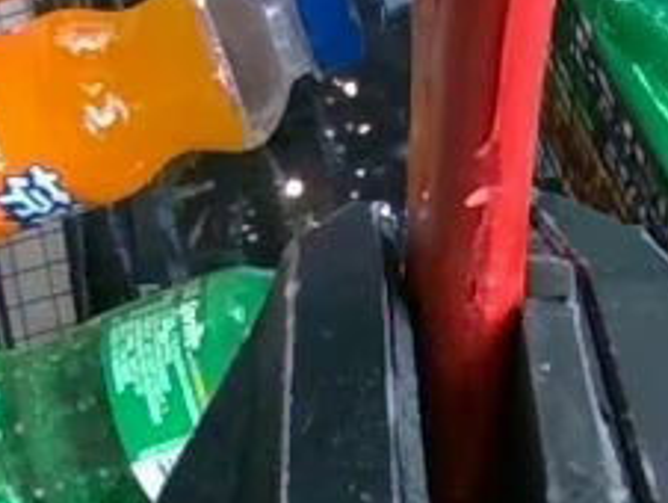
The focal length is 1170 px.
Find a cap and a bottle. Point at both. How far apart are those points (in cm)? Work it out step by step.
Cap: at (332, 28), depth ~ 36.0 cm
Bottle: at (36, 122), depth ~ 34.6 cm
Difference in the image plane ~ 9.2 cm
Depth difference = 36.0 - 34.6 = 1.4 cm
Straight-line distance = sqrt(difference in the image plane**2 + depth difference**2) = sqrt(9.2**2 + 1.4**2) = 9.3 cm
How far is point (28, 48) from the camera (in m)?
0.354
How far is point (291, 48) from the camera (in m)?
0.361
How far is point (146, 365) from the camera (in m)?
0.307
